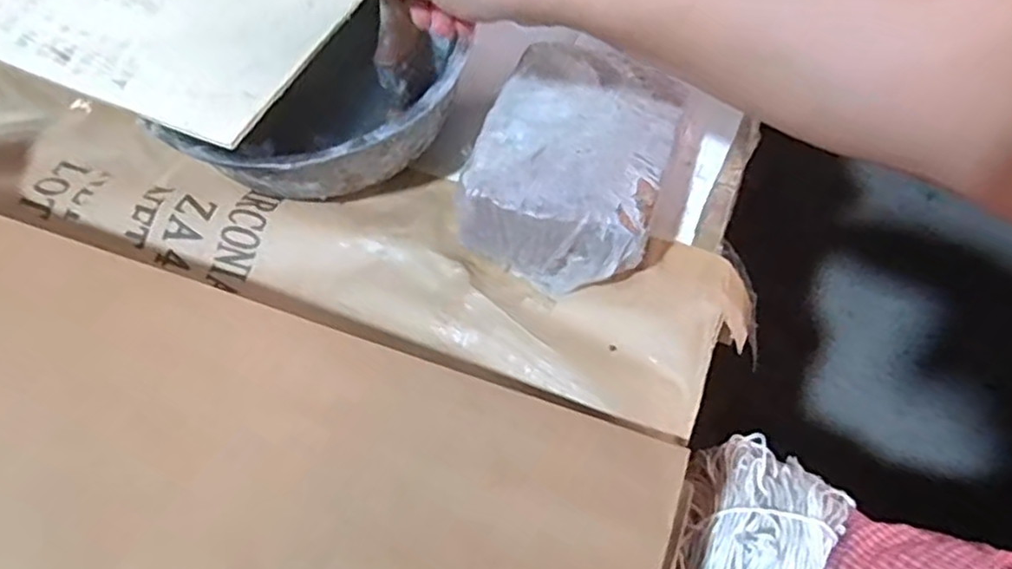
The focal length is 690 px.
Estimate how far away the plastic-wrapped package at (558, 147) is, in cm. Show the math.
Edge pixels: (620, 53), (515, 277)
Real size ~ 15.6 cm
Size in pixels = sqrt((620 - 515)**2 + (277 - 53)**2) = 247 px
Depth = focal length * real size / size in pixels = 690 * 15.6 / 247 = 43.6 cm
